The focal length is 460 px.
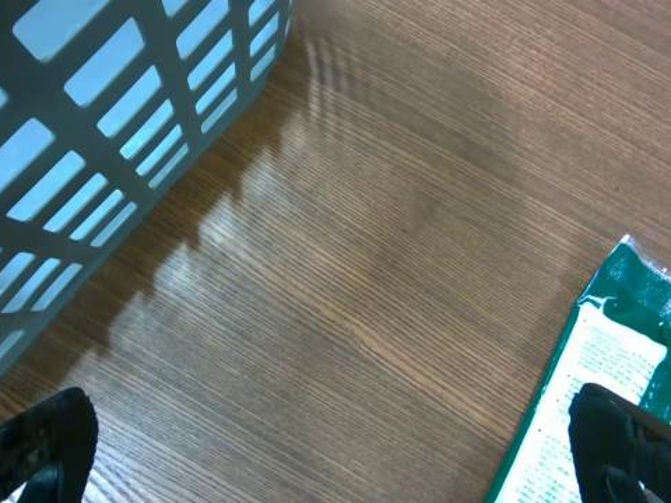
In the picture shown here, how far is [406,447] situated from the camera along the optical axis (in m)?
0.247

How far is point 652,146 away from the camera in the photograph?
0.967 feet

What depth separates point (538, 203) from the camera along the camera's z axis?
0.920 feet

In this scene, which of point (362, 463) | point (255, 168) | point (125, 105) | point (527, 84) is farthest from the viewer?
point (527, 84)

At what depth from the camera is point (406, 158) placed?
0.279 meters

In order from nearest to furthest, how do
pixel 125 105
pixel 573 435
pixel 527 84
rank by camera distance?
pixel 573 435, pixel 125 105, pixel 527 84

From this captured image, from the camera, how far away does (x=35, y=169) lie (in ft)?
0.418

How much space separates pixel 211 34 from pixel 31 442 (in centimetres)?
14.2

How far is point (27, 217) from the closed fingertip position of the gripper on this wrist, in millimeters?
114

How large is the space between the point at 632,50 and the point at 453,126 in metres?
0.143

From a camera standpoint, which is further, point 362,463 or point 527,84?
point 527,84

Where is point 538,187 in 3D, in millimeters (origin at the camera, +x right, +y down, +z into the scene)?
(127, -40, 282)

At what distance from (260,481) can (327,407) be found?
0.169 feet

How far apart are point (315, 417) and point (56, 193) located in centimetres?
16.8

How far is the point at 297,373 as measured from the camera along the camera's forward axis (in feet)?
0.820

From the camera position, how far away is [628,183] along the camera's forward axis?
28.8 centimetres

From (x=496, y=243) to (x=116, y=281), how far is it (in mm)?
221

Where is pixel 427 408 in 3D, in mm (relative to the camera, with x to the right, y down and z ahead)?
(51, 87, 252)

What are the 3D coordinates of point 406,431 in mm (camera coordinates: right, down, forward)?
(39, 99, 249)

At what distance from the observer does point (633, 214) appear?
28.4cm

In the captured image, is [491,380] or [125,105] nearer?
[125,105]

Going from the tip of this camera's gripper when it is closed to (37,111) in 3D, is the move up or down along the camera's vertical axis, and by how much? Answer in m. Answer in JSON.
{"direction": "up", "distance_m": 0.069}

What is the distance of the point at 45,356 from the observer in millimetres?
241

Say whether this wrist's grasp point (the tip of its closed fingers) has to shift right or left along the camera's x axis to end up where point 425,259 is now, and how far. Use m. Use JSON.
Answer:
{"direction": "right", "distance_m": 0.054}

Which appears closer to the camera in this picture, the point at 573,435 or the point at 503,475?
the point at 573,435

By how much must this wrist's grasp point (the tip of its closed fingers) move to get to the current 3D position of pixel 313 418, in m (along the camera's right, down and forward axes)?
(-0.011, 0.057, 0.151)

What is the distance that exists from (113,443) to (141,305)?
73mm
